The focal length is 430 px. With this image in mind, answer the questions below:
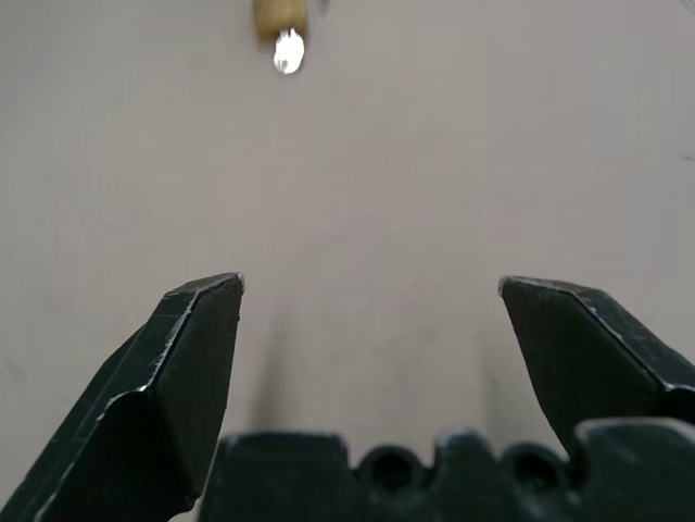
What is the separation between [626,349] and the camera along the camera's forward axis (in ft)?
0.206

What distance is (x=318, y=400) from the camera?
133mm

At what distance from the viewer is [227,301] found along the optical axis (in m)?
0.091

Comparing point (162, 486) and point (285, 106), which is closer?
point (162, 486)

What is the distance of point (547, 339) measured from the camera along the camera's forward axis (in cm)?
8.3

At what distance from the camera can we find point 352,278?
5.93 inches

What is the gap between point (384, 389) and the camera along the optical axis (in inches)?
5.30

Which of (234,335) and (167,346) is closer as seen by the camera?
(167,346)

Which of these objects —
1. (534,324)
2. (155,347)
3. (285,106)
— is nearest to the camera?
(155,347)

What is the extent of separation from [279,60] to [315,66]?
0.054ft

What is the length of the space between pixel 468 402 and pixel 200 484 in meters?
0.087

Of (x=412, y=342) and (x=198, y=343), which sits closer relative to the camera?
(x=198, y=343)

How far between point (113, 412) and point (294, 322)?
0.087m

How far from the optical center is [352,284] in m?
0.150

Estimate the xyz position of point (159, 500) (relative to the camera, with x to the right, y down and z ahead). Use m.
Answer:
(-0.028, 0.036, 0.063)

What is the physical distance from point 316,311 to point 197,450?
0.078 metres

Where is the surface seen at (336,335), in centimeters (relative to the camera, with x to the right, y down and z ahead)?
(-0.3, 2.4, 14.1)

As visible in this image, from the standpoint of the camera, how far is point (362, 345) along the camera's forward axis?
14.1 cm

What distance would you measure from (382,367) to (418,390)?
13 mm

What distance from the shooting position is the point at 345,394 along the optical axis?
13.4cm

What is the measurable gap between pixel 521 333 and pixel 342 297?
6.7 centimetres

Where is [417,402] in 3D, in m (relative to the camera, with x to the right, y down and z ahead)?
(0.022, 0.044, 0.132)

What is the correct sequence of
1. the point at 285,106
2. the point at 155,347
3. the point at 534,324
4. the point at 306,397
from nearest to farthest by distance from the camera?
the point at 155,347 → the point at 534,324 → the point at 306,397 → the point at 285,106
